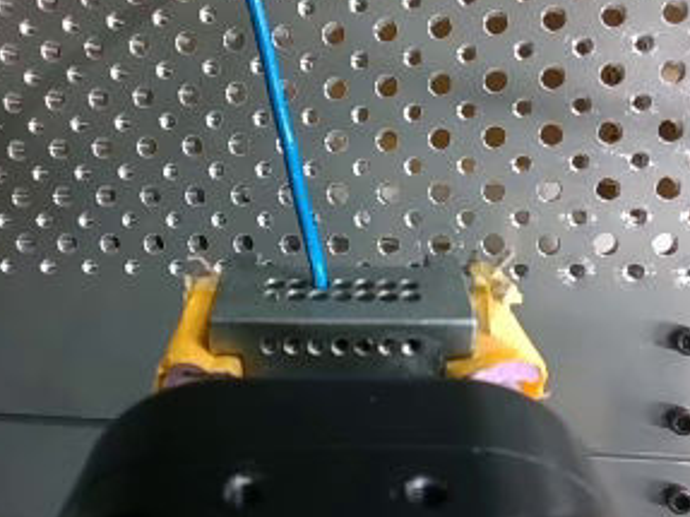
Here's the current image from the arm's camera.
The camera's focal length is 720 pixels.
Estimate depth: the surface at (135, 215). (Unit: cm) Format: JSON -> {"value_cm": 30.2}
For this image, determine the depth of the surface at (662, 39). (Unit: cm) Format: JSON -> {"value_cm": 25.2}
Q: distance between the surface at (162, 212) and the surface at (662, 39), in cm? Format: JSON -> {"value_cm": 20.0}
